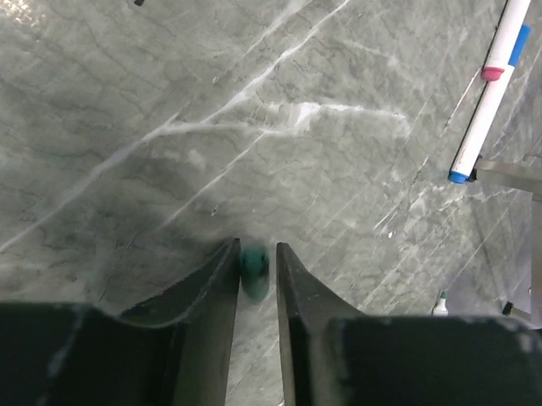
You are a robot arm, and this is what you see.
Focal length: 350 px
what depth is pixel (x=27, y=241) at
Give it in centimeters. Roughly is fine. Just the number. 10
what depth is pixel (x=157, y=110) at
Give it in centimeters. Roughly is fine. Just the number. 11
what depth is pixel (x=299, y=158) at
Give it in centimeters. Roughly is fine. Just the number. 16
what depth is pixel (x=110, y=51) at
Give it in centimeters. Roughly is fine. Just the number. 10
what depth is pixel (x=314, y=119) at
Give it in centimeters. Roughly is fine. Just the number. 16
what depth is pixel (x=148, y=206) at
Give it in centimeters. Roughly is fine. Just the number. 12
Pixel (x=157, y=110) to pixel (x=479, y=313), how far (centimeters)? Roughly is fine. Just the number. 49
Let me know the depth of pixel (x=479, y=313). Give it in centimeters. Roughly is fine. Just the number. 44
